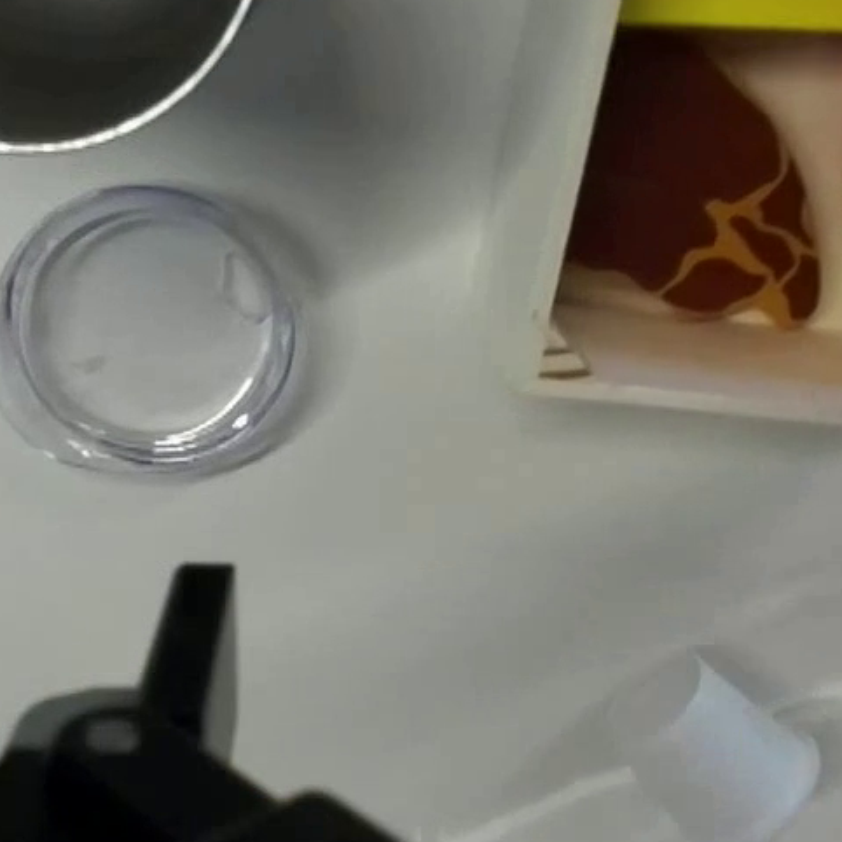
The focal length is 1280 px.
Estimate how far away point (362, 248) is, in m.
0.333
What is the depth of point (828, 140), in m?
0.320
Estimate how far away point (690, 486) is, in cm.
37.1
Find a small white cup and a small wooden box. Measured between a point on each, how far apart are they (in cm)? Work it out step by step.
Small white cup: at (725, 769), depth ≈ 38.7 cm
Small wooden box: at (778, 376), depth ≈ 31.0 cm
Offset across the image ≈ 11.4 cm
Depth offset = 38.7 − 31.0 = 7.7 cm
Total distance = √(offset across the image² + depth offset²) = √(11.4² + 7.7²) = 13.8 cm
